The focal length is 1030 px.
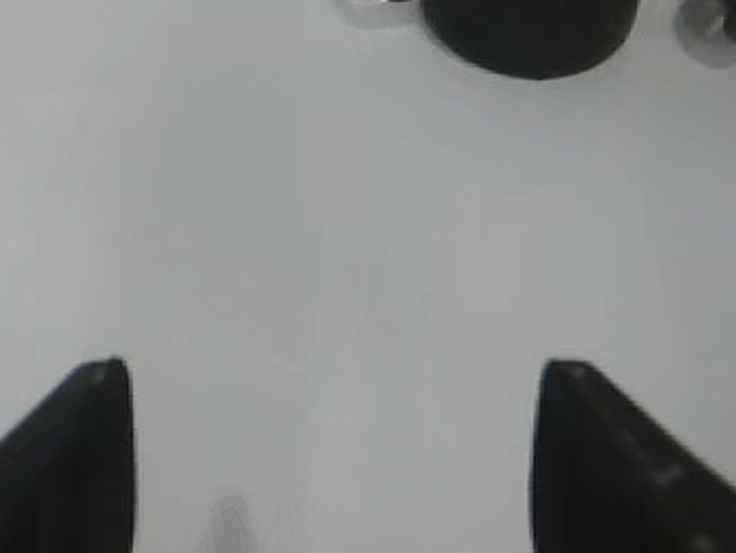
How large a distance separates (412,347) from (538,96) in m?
0.130

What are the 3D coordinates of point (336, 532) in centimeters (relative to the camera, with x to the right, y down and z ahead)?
(-0.9, 7.1, 30.2)

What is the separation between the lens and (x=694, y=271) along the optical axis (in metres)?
0.365

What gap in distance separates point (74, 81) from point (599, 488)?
34.0 centimetres

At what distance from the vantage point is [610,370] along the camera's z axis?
33.9 cm

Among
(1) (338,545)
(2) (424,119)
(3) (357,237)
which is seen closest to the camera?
(1) (338,545)

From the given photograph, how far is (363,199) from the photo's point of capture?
0.374m

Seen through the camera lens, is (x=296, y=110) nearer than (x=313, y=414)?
No

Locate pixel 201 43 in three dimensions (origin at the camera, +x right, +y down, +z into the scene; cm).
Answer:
(-6.9, -9.6, 41.7)

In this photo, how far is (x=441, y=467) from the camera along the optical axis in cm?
31.6

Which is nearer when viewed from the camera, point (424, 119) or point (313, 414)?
point (313, 414)

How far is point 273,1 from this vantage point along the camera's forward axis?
0.436m

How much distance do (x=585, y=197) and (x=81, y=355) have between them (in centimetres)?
18.6

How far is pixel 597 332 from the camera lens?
0.348m

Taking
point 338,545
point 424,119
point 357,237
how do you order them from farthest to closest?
1. point 424,119
2. point 357,237
3. point 338,545

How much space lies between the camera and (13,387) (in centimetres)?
32.0

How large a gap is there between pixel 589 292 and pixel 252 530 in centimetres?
13.8

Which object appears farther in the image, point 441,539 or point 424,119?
point 424,119

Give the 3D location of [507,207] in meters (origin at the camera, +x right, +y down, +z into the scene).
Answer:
(0.050, -0.025, 0.376)

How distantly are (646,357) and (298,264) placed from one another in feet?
0.382

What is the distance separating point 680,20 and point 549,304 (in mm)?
167

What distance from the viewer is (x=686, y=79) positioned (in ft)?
1.385

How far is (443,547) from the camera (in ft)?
0.991
